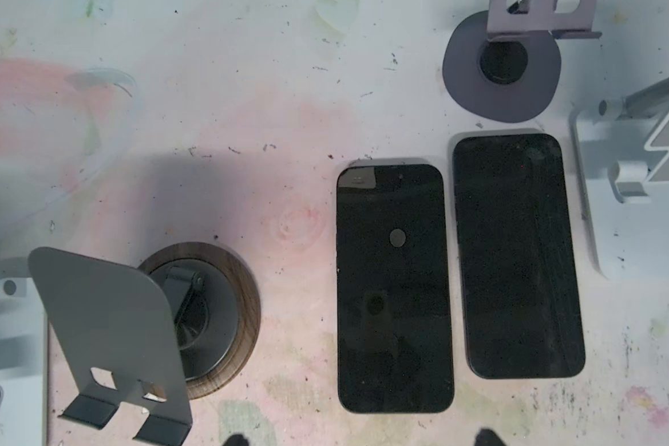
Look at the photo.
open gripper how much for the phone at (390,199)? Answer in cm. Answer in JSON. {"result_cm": 7.2}
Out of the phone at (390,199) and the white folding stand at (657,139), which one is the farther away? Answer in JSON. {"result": "phone"}
